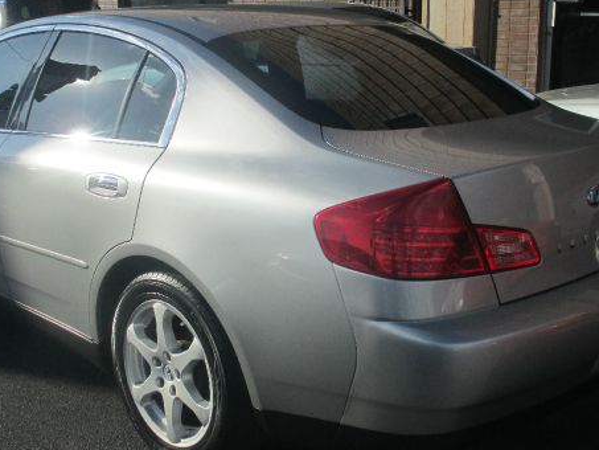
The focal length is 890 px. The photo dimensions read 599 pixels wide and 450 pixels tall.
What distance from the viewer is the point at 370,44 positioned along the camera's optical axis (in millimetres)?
3572

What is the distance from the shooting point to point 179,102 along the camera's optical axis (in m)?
3.21

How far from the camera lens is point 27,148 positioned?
12.3 feet

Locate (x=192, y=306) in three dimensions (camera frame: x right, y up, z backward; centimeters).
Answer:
(-35, -27, -292)

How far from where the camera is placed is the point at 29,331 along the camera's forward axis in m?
4.58

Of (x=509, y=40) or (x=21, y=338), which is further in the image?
(x=509, y=40)

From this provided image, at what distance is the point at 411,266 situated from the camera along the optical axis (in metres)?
2.55

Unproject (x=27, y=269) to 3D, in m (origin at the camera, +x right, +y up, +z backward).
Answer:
(-1.17, -0.19, -3.78)

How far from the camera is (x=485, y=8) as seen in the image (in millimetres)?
9448

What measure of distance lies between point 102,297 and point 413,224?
4.58 ft

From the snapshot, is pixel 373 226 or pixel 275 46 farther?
pixel 275 46

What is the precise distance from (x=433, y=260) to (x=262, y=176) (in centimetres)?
62

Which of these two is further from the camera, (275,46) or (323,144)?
(275,46)

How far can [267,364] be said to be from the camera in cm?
275

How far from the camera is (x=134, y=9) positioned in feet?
12.6

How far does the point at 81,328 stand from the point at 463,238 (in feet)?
5.62

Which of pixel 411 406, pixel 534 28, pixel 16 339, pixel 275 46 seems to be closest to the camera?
pixel 411 406

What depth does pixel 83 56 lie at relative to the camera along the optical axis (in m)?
3.72

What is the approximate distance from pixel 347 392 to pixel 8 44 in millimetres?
2608

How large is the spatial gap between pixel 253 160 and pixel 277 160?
0.10 m

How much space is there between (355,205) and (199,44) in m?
1.04

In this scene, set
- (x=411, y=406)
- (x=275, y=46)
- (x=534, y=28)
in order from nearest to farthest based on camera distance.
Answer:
(x=411, y=406) → (x=275, y=46) → (x=534, y=28)

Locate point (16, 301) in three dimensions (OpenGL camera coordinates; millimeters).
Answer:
(-1267, -341, -3941)
